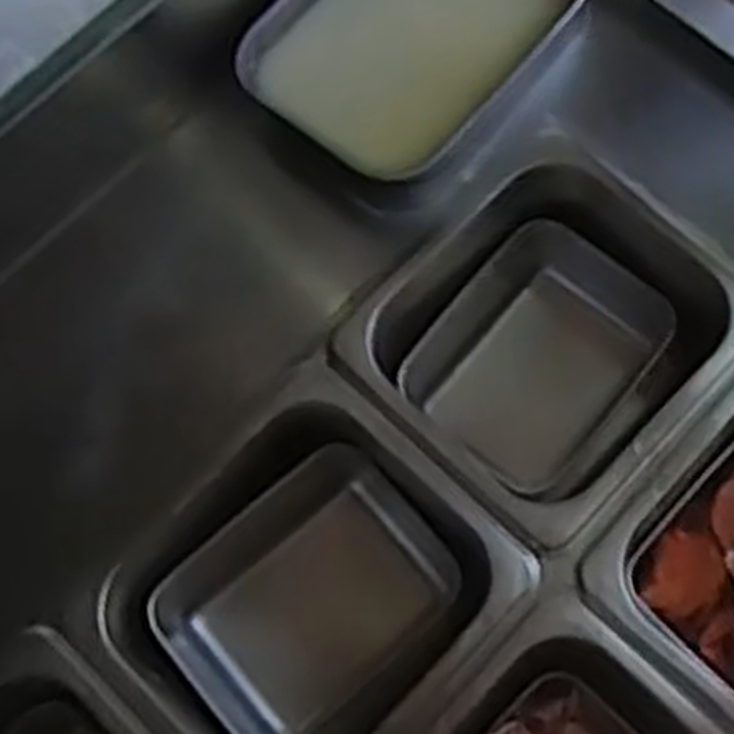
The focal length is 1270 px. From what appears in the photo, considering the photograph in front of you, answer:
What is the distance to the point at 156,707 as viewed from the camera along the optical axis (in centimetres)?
60.0

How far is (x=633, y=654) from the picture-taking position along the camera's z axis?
57.5 centimetres

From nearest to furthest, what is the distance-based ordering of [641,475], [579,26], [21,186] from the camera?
1. [641,475]
2. [579,26]
3. [21,186]

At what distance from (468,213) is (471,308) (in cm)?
8.9

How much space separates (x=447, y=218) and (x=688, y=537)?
204mm

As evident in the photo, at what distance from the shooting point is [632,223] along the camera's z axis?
2.131 feet

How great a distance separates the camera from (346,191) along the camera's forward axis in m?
0.647

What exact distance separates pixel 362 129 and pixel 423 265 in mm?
76

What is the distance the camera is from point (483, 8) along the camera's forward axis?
2.196 feet

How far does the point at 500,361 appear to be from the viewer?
72.6 cm

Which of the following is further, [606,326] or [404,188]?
[606,326]

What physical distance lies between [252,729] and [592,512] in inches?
8.14

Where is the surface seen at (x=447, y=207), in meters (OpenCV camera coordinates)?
(0.042, -0.083, 0.652)

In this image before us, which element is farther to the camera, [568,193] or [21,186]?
[21,186]

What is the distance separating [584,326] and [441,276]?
0.109m

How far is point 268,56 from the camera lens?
65.9cm

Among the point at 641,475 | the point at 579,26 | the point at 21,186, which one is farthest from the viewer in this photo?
the point at 21,186

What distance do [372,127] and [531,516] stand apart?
212mm

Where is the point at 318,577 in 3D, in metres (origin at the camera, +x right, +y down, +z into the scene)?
(-0.026, 0.117, 0.719)

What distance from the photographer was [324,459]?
65.6 cm

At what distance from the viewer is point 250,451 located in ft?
2.094

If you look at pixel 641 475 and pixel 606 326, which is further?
pixel 606 326

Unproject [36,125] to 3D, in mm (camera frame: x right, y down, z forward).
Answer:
(-277, -203, 1084)
